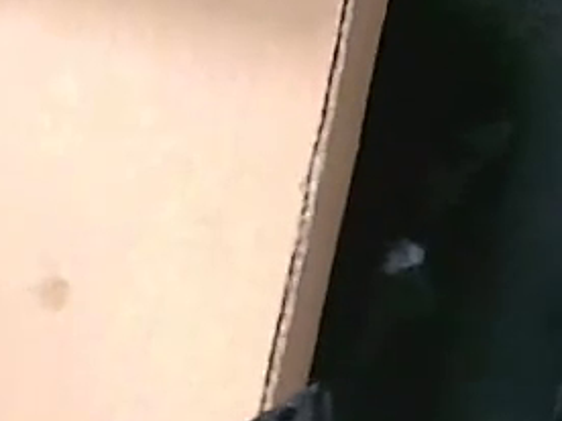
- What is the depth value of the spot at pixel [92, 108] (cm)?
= 18.3
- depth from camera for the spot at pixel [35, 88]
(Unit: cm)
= 18.6
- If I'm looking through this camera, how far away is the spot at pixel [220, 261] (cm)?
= 17.4
